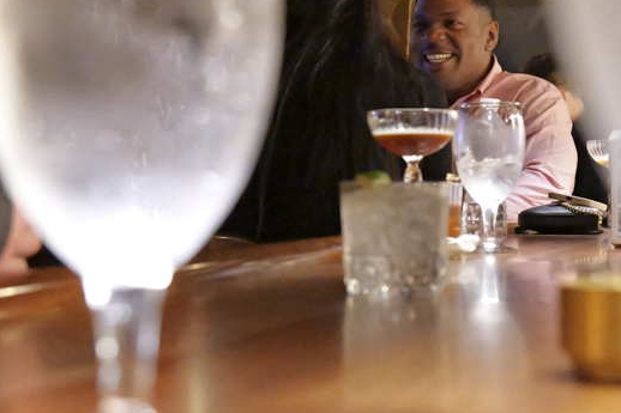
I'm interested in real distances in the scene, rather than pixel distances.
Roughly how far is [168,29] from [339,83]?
6.70 feet

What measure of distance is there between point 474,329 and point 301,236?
5.52 ft

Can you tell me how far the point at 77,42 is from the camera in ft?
0.87

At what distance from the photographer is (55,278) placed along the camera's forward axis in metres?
1.01

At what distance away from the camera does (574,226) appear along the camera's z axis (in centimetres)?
176

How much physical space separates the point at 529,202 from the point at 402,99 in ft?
2.93

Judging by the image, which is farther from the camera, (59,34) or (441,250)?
(441,250)

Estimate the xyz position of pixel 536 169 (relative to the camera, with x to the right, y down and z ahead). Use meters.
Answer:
(0.73, -0.12, 3.57)

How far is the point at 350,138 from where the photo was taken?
2220 millimetres

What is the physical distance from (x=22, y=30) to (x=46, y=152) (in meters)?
0.03

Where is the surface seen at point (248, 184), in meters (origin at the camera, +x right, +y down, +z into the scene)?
(-0.12, -0.04, 2.27)

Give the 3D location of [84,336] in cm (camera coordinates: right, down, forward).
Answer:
(-11, 6, 55)

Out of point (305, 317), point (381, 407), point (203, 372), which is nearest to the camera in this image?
point (381, 407)

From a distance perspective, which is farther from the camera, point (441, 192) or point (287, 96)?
point (287, 96)

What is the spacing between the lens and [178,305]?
2.22 ft

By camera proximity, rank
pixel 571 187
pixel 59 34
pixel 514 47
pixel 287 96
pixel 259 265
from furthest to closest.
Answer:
pixel 514 47, pixel 571 187, pixel 287 96, pixel 259 265, pixel 59 34

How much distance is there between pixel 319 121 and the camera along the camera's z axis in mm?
2243

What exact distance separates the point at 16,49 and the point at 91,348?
26 centimetres

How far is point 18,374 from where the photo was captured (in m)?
0.44

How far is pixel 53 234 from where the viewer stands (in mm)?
287

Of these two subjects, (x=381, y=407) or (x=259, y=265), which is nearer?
(x=381, y=407)

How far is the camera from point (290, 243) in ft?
4.47

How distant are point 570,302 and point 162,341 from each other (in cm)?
21
